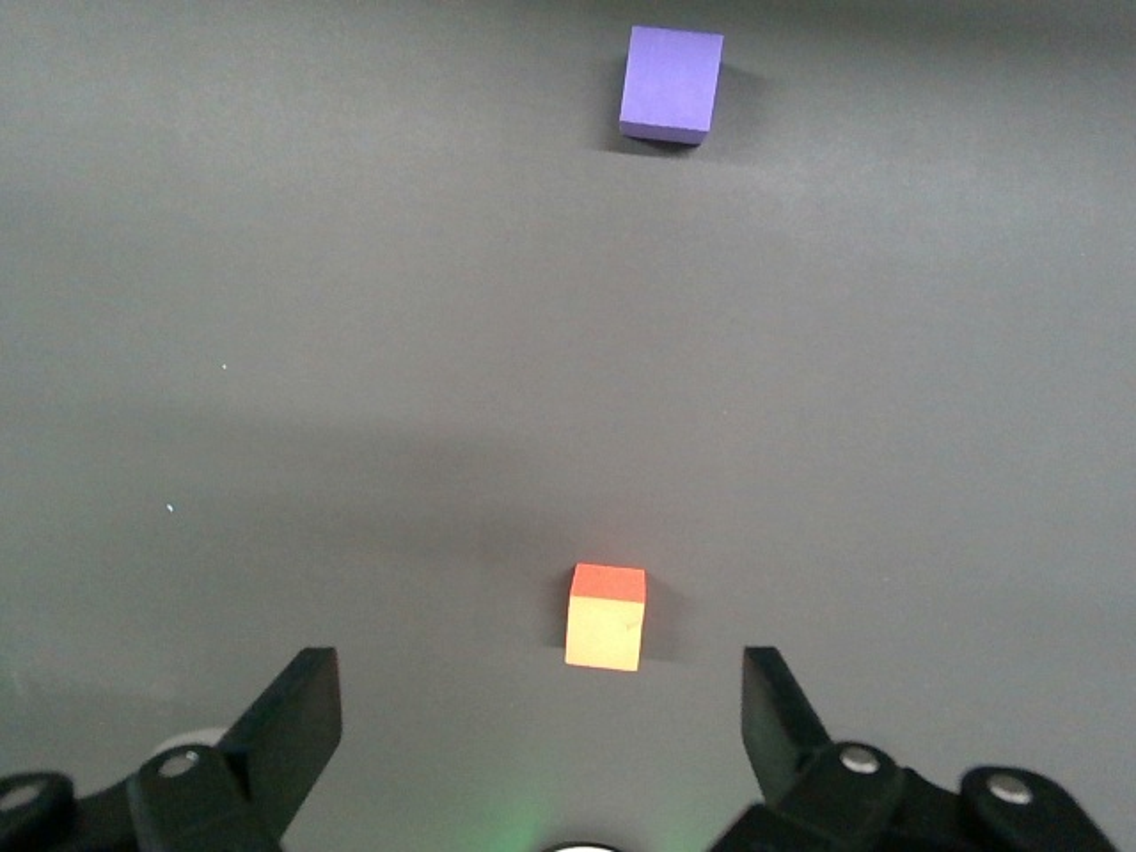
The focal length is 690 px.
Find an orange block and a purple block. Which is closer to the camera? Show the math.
Orange block: pixel (604, 618), depth ≈ 55.4 cm
Purple block: pixel (673, 84), depth ≈ 46.1 cm
Comparison: 46.1 < 55.4
Closer: purple block
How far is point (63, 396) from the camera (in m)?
0.614
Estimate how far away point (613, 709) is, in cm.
63.8
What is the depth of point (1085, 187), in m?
0.504
